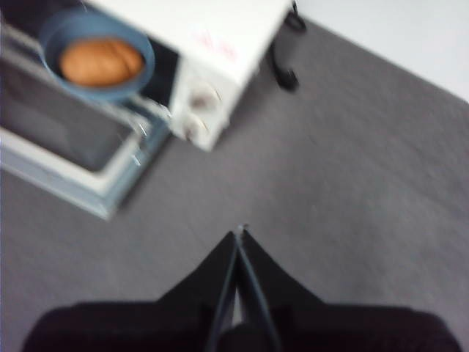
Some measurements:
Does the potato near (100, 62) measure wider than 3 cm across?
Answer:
Yes
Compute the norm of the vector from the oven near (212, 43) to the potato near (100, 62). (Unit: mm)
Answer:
The distance is about 129 mm.
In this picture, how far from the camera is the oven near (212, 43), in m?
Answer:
0.34 m.
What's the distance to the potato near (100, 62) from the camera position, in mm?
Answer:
It's 368 mm away.
